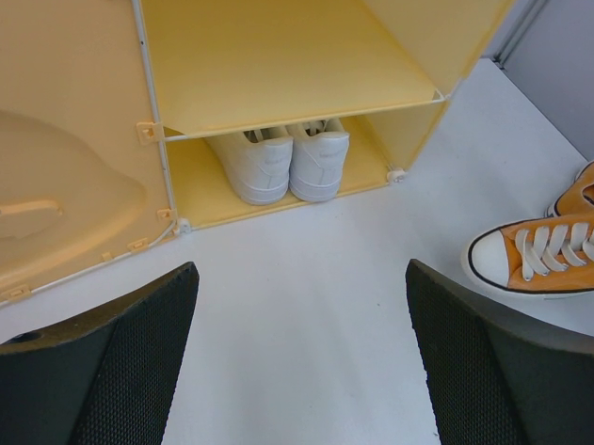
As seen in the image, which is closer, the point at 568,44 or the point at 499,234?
the point at 499,234

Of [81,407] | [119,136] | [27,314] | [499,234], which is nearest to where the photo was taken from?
[81,407]

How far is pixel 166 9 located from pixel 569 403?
0.530 m

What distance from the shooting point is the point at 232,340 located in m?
0.408

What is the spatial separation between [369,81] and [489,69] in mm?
563

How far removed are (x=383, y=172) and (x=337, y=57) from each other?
0.198m

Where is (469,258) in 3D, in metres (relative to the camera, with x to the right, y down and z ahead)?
(0.214, 0.045, 0.453)

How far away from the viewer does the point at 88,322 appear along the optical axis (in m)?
0.087

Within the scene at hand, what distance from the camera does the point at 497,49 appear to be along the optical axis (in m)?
0.898

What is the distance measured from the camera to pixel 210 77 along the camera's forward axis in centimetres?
39.7

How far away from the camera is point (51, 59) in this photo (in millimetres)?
236

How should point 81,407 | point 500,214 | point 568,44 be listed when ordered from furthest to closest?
point 568,44 → point 500,214 → point 81,407

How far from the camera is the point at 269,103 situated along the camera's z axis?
0.392 m

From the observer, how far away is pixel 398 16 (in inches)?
19.59

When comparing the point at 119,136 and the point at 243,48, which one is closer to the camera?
the point at 119,136

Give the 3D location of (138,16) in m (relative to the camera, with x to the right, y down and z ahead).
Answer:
(-0.103, -0.134, 0.239)

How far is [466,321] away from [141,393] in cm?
8.7

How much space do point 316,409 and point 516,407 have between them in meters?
0.350

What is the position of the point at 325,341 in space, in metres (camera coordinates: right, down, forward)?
(0.033, 0.137, 0.425)

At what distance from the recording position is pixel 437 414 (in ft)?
0.376

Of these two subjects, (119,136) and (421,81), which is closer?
(119,136)

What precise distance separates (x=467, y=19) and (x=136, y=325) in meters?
0.449

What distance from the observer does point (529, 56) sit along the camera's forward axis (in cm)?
85.8
